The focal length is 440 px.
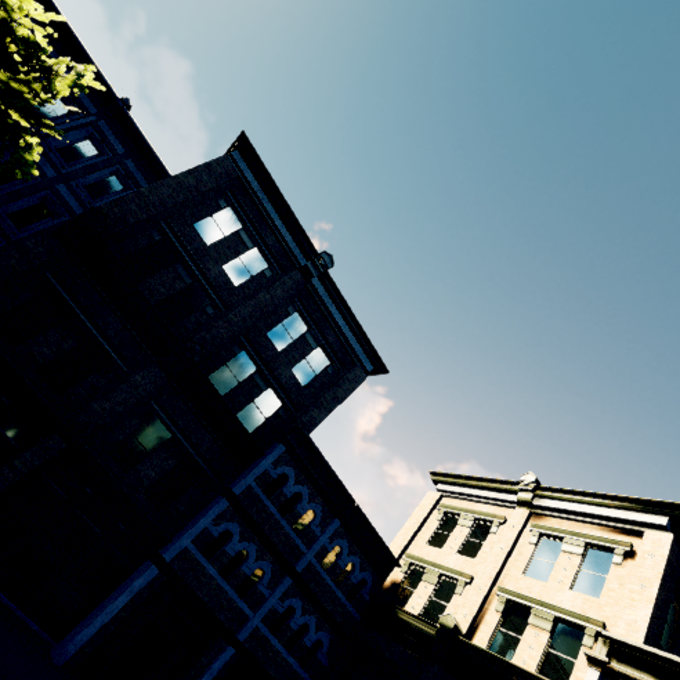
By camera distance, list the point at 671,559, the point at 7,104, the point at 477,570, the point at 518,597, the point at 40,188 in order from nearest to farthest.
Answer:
the point at 7,104, the point at 671,559, the point at 518,597, the point at 477,570, the point at 40,188

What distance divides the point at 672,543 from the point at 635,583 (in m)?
1.92

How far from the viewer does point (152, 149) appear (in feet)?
66.0

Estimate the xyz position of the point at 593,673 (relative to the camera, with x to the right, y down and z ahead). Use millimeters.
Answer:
(6771, 8916, 11074)

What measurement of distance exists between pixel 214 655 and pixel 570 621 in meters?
11.6

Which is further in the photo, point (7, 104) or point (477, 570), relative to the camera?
point (477, 570)

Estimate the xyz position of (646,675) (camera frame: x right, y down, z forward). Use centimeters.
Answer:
(781, 856, 1052)

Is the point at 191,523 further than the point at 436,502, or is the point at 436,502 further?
the point at 436,502

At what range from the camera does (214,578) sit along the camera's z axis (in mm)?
14898

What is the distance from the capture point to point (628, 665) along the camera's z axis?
10905mm

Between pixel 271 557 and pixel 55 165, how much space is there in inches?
687

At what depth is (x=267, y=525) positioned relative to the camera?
16.2 metres

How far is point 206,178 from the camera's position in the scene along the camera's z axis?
57.0 feet

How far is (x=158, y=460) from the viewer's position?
1517 centimetres

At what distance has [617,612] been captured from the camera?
12.8 meters

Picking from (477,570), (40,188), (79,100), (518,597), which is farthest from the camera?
(79,100)

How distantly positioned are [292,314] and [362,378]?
14.3 ft

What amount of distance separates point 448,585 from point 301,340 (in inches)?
459

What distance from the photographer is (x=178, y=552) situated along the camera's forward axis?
14.4 m

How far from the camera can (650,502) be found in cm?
1469

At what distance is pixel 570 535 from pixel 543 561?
4.56 feet

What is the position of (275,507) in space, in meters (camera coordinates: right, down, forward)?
(-2.39, 6.35, 16.51)

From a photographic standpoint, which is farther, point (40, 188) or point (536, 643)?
point (40, 188)
